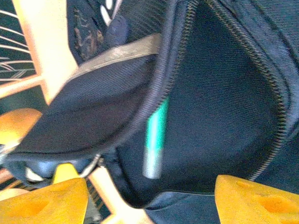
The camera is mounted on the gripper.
Operator: Next, the distance between point (60, 77) and point (2, 56). (Unit: mm) Answer in JSON.
Robot: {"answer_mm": 179}
Operator: Point (60, 77) vs point (268, 222): is the first one farther from the camera? Answer in JSON.
Robot: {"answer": true}
Operator: Range to point (94, 36) in mm? Answer in JSON.
Robot: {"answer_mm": 276}
Operator: Please tell me the depth of point (48, 7) as seen from the camera. (Unit: mm) Answer in JSON.
Robot: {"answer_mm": 480}
